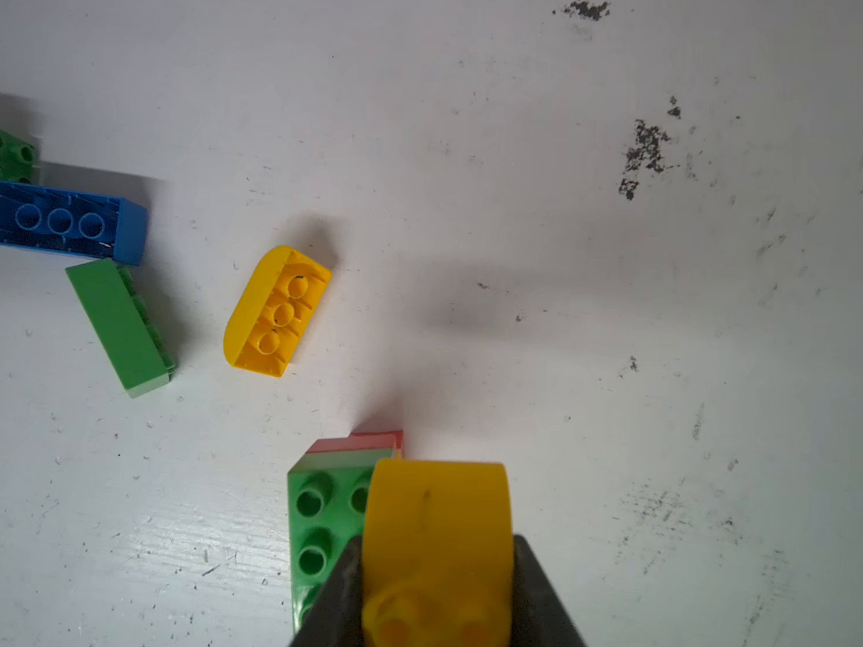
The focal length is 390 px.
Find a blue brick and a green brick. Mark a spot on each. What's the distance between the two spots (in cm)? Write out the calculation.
Blue brick: at (43, 217), depth ≈ 20.6 cm
Green brick: at (144, 365), depth ≈ 19.8 cm
Difference across the image ≈ 9.3 cm
Depth difference = 20.6 - 19.8 = 0.8 cm
Straight-line distance = √(difference across the image² + depth difference²) = √(9.3² + 0.8²) = 9.3 cm
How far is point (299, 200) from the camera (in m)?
0.233
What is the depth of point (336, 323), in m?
0.233
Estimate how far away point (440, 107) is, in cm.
23.9
